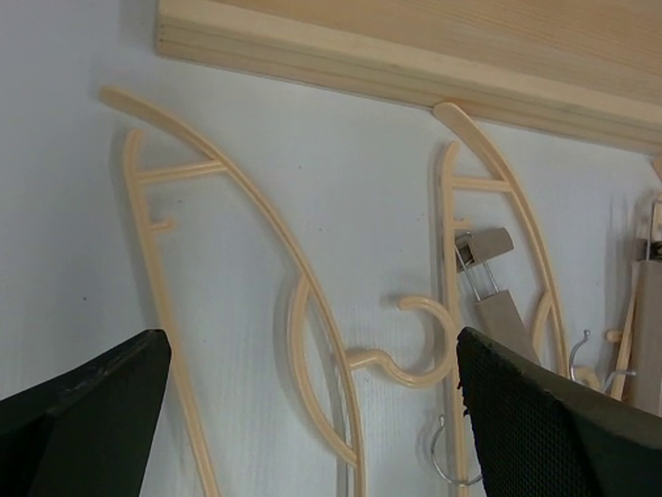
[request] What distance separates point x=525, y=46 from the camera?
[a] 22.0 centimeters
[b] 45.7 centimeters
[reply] [b]
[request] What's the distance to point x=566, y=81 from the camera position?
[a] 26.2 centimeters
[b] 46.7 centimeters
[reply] [b]
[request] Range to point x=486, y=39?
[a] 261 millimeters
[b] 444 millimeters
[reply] [b]
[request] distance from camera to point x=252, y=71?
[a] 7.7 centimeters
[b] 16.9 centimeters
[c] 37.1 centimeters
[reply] [c]
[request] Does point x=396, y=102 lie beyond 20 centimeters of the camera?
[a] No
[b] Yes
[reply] [b]
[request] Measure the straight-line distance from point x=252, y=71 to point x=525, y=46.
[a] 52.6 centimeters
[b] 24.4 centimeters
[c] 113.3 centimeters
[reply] [b]
